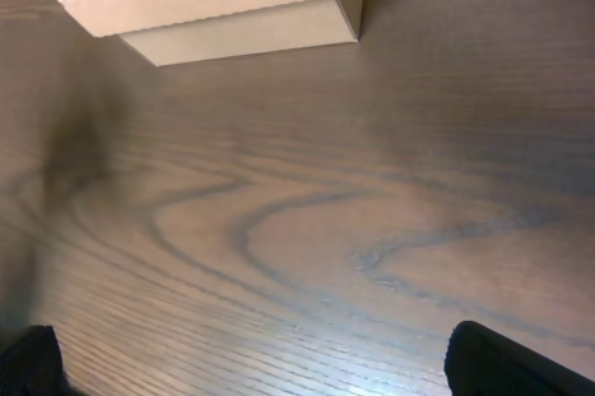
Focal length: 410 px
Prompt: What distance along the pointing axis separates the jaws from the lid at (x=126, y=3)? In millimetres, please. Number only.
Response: 242

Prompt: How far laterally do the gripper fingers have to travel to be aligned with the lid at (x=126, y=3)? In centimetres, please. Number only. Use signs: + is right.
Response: -8.5

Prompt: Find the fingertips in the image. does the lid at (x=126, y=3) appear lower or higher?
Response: higher

